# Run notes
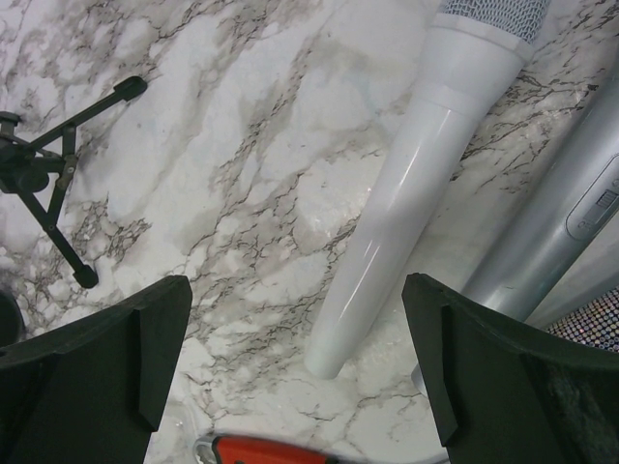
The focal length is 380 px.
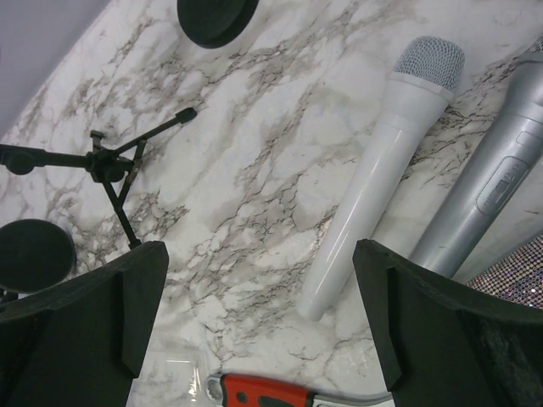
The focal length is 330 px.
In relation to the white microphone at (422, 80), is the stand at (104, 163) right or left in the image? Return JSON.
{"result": "left"}
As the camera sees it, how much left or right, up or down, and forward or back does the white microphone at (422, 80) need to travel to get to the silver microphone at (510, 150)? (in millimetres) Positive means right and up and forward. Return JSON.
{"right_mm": 47, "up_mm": -48, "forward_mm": -15}
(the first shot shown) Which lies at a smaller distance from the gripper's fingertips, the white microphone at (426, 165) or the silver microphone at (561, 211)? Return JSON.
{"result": "white microphone"}
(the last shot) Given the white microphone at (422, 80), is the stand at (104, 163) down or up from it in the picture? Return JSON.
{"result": "down"}
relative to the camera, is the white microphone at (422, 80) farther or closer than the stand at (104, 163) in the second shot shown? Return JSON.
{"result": "closer"}
